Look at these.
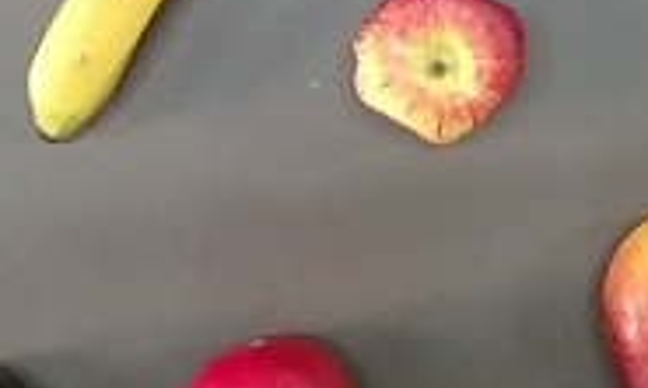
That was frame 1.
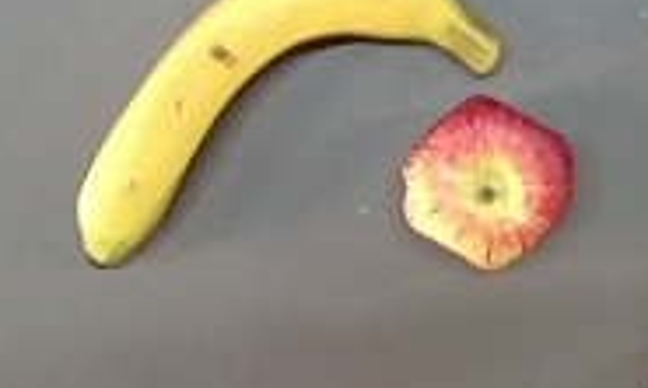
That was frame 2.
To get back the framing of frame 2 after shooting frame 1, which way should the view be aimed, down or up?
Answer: Up.
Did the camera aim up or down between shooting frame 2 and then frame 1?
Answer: Down.
